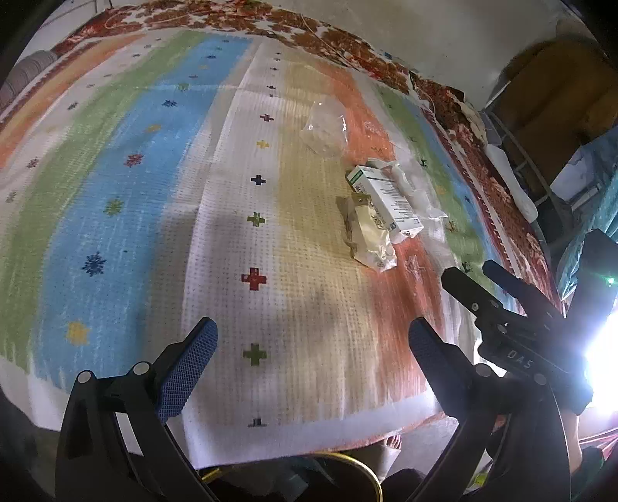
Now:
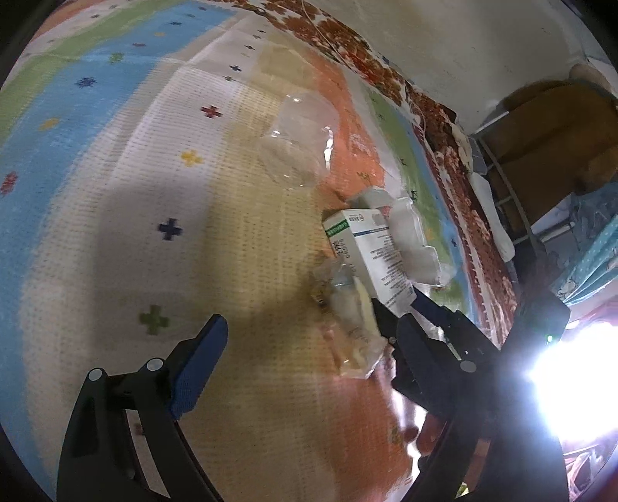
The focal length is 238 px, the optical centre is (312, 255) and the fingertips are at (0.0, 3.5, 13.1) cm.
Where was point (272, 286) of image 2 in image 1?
[322, 208]
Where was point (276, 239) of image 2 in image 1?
[321, 185]
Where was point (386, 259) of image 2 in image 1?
[393, 196]
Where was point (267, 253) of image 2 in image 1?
[317, 192]
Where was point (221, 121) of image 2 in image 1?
[274, 123]
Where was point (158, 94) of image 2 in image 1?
[228, 110]
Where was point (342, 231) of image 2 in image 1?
[359, 177]
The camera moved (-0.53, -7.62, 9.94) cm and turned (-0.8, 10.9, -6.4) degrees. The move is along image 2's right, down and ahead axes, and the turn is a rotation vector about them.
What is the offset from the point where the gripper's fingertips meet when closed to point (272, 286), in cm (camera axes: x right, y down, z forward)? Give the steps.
In image 1: (322, 208)
Lens distortion: small
Without the rotation = (322, 208) rotated by (0.8, -10.9, 6.4) degrees = (282, 203)
Shift in y = 203 - 286 = -83 px
Pixels from centre = 203 - 255 = -52 px
Depth = (focal length × move down - pixels from centre × move ahead) / shift = (238 × (-7.62) - (-52) × 9.94) / (-83) = (-1813.56 - (-516.88)) / (-83) = -1296.68 / (-83) = 15.6 cm
Right of the camera = (x - centre x) × depth / focal length = (272 - 312) × 15.6 / 238 = -2.6 cm
Down from the camera = (y - centre y) × depth / focal length = (286 - 255) × 15.6 / 238 = 2.0 cm
Offset = (right, down, depth) - fingertips = (-2.6, 2.0, 15.6) - (0.0, 3.5, 13.1) = (-2.6, -1.5, 2.5) cm
Is that point where the fingertips would close? no
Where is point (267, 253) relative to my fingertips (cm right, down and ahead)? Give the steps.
In image 1: (317, 192)
Lens distortion: small
Without the rotation = (317, 192) rotated by (0.8, -10.9, 6.4) degrees = (279, 186)
Shift in y = 186 - 253 = -67 px
Pixels from centre = 186 - 255 = -69 px
Depth = (focal length × move down - pixels from centre × move ahead) / shift = (238 × (-7.62) - (-69) × 9.94) / (-67) = (-1813.56 - (-685.86)) / (-67) = -1127.7 / (-67) = 16.8 cm
Right of the camera = (x - centre x) × depth / focal length = (267 - 312) × 16.8 / 238 = -3.2 cm
Down from the camera = (y - centre y) × depth / focal length = (253 - 255) × 16.8 / 238 = -0.1 cm
Offset = (right, down, depth) - fingertips = (-3.2, -0.1, 16.8) - (0.0, 3.5, 13.1) = (-3.2, -3.6, 3.7) cm
Is that point where the fingertips would close? no
